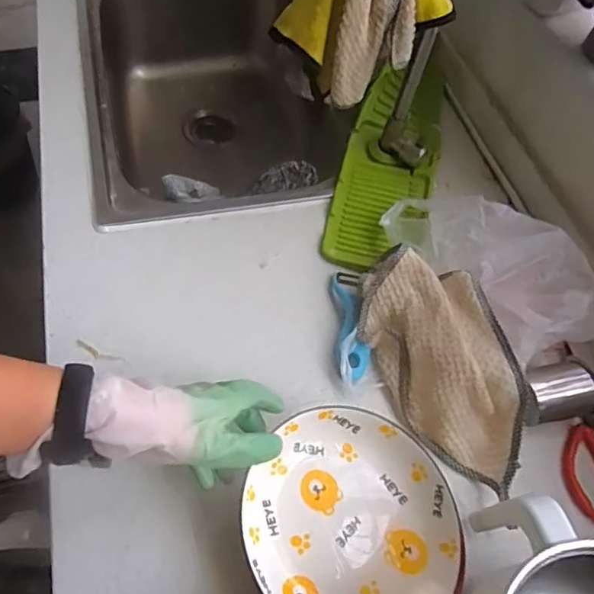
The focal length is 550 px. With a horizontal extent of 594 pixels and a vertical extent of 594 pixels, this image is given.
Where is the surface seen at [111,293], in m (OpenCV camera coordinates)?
(-0.207, -0.004, 0.589)

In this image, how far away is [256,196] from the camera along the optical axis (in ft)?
2.27

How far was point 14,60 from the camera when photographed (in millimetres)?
1817

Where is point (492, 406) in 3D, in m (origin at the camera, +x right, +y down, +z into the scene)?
(0.172, 0.098, 0.548)

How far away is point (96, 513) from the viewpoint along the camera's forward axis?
1.597 feet

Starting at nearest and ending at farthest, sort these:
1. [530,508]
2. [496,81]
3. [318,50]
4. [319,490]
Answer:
[530,508] → [319,490] → [318,50] → [496,81]

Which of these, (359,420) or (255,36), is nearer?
(359,420)

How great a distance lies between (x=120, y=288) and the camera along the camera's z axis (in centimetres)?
59.5

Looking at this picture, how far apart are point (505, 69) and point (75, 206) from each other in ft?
1.88

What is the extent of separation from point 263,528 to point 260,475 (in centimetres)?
4.1

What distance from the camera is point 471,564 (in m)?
0.53

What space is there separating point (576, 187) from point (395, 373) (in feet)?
1.02

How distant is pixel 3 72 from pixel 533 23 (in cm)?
182.1

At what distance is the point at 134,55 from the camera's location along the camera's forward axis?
97.9 cm

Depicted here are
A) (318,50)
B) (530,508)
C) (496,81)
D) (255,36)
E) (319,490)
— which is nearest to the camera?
(530,508)

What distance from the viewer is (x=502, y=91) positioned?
755 mm

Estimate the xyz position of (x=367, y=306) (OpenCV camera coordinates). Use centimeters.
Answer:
(6.8, 0.9, 59.2)

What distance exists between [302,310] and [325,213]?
0.14 metres

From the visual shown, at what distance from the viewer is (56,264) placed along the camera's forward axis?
0.59 m

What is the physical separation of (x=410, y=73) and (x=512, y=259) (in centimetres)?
23.6

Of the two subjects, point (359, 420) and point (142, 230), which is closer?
point (359, 420)

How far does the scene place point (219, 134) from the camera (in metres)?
1.01

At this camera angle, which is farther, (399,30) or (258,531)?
(399,30)
